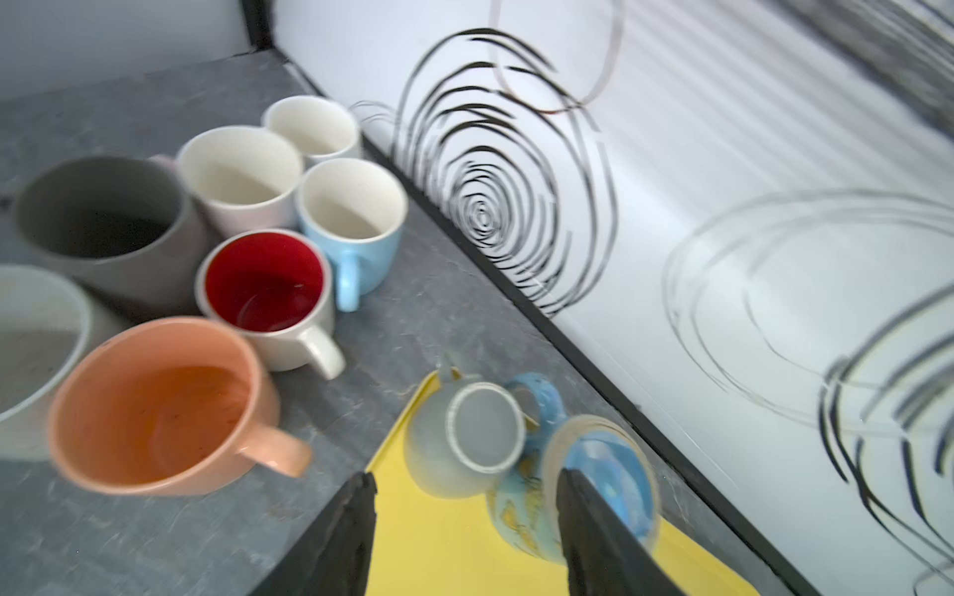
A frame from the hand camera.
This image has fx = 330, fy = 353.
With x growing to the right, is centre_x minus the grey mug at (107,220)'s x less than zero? no
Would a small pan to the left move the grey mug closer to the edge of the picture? no
